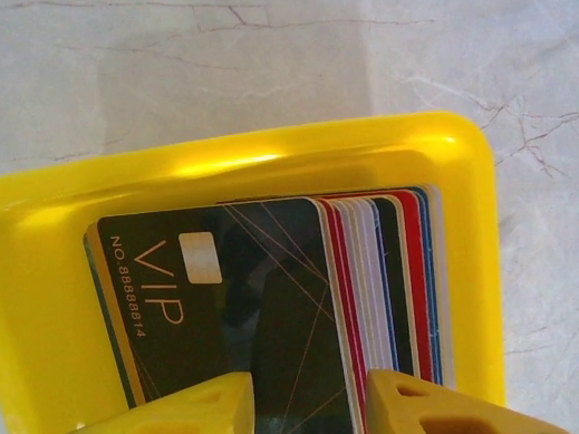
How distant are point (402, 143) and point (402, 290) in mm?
42

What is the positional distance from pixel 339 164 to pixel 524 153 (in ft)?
0.181

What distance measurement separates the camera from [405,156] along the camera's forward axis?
0.379ft

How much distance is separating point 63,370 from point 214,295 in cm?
5.2

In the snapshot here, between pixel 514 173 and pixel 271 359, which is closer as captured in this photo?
pixel 271 359

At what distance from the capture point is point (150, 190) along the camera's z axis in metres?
0.110

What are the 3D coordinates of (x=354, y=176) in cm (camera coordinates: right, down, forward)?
(1.7, -1.0, 11.4)

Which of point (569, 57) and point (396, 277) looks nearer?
point (396, 277)

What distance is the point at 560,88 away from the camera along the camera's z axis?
0.121m

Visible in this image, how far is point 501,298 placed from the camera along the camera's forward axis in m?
0.129

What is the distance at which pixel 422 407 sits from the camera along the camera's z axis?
0.071 meters

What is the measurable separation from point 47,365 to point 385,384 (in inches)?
3.39

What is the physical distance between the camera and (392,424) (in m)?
0.067

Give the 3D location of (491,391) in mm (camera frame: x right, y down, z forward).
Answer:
(62, 53, 130)

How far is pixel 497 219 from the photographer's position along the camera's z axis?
12.6 cm

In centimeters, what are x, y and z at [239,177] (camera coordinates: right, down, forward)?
(-1.3, -1.0, 11.3)

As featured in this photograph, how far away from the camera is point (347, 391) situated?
0.092 metres

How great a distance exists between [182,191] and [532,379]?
4.90 inches

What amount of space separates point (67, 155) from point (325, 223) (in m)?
0.066

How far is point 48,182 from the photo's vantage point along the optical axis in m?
0.107

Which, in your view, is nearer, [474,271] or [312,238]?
[312,238]
